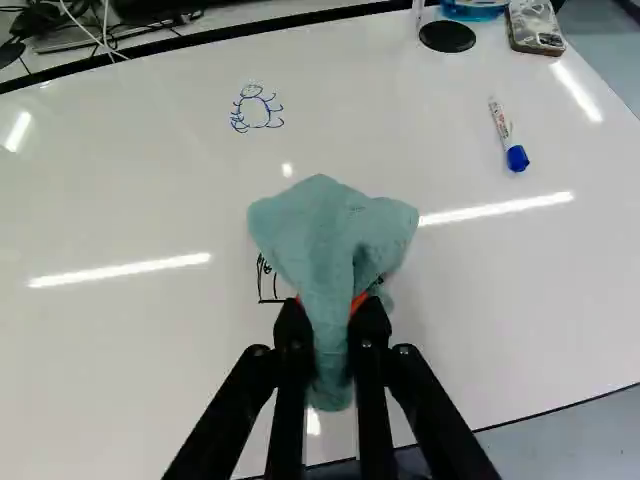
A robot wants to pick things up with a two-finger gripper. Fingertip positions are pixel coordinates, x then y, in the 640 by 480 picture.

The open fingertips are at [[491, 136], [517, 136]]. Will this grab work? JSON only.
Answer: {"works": true}

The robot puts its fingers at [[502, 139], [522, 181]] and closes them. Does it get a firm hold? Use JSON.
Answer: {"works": false, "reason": "finger_hits_object"}

